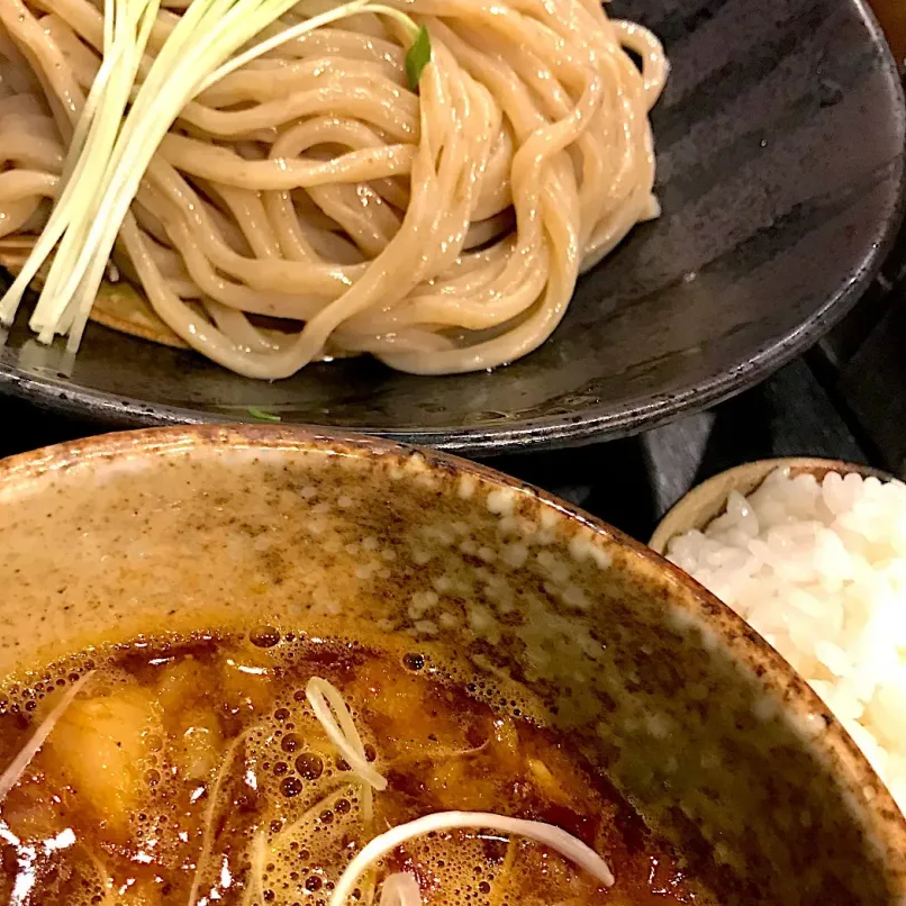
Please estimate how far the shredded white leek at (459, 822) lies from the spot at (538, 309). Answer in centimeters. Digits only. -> 11
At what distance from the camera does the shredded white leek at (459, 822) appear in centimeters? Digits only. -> 21
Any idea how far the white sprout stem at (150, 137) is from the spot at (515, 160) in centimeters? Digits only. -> 6
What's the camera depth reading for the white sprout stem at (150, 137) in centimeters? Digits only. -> 28
